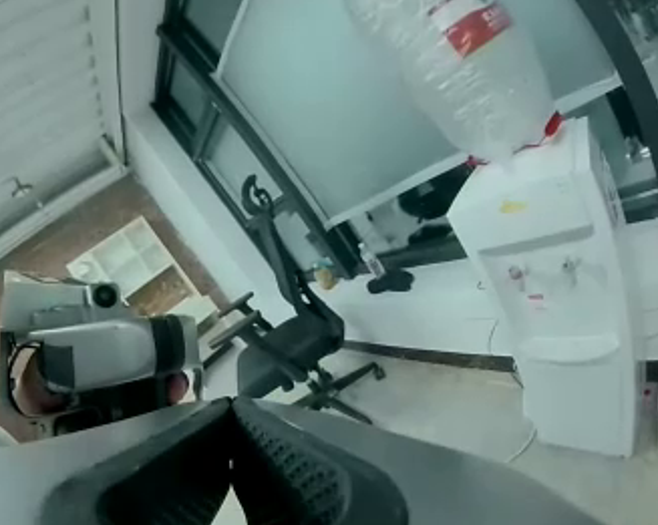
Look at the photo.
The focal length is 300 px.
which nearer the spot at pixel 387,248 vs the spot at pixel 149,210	the spot at pixel 387,248
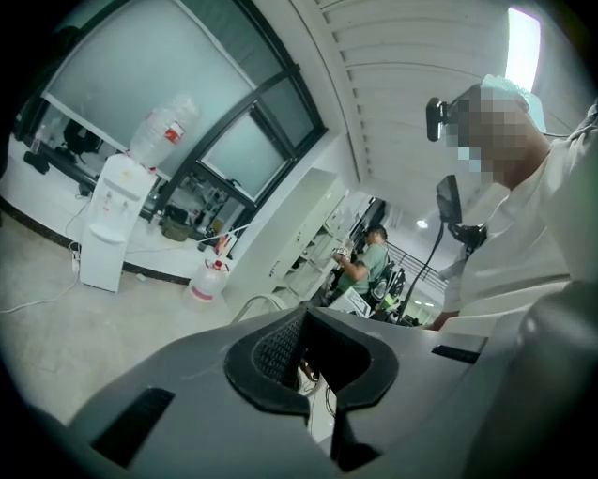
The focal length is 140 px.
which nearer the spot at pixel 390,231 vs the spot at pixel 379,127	the spot at pixel 379,127
